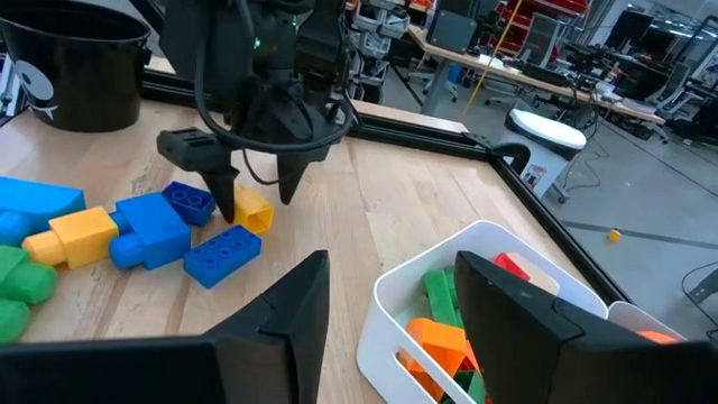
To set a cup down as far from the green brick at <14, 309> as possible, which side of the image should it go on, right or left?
right
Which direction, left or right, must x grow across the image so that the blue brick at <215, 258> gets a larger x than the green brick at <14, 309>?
right
